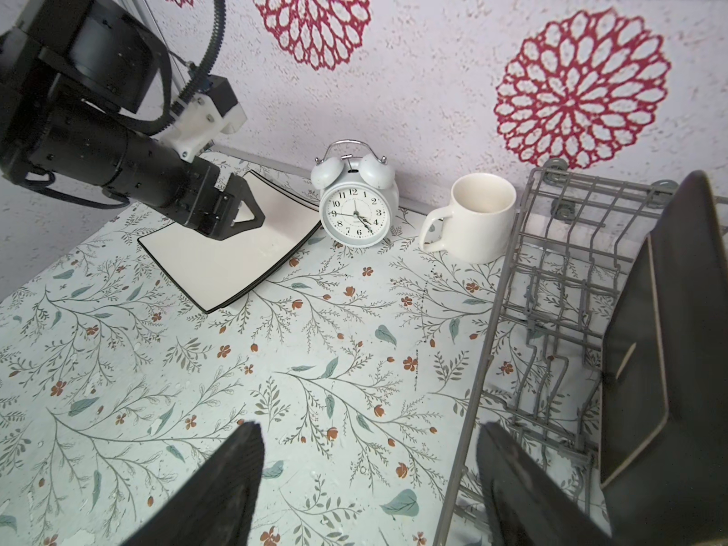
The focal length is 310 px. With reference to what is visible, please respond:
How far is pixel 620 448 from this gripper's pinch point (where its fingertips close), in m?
0.215

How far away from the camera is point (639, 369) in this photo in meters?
0.197

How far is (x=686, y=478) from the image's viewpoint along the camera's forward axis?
14.0 centimetres

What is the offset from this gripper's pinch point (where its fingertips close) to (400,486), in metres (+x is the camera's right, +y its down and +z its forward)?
(0.032, 0.139, 0.196)

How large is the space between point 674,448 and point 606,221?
351 mm

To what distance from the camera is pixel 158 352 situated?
407 mm

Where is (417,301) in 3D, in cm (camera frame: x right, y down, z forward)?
(7.3, 3.5, 41.0)

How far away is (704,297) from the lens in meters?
0.153

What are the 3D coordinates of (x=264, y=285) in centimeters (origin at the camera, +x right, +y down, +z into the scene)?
(-14.7, 1.7, 45.6)

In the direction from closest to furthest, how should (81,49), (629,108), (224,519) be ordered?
(224,519), (81,49), (629,108)

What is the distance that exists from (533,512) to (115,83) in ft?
1.065

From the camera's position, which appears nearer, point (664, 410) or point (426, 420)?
point (664, 410)

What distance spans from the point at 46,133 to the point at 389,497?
378 millimetres

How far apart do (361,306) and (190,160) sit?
0.249 m

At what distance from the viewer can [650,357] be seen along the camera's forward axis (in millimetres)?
181

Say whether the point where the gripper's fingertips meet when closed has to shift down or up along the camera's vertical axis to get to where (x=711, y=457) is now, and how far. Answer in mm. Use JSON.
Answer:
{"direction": "down", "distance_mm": 24}

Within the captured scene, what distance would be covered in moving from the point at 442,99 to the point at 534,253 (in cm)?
24.2

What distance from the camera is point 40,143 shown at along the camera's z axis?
21.1cm

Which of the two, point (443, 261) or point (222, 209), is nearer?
point (222, 209)

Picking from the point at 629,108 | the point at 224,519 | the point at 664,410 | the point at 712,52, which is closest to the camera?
the point at 224,519

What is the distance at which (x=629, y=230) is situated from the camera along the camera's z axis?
40.3 centimetres

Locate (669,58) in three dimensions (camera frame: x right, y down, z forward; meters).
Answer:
(0.301, -0.197, 0.290)

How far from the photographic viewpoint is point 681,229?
188mm

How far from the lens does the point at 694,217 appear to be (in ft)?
0.594

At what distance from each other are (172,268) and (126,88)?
318 mm

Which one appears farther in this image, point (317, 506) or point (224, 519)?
point (317, 506)

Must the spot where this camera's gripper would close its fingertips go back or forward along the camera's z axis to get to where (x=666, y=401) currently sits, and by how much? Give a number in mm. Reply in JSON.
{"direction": "forward", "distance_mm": 56}
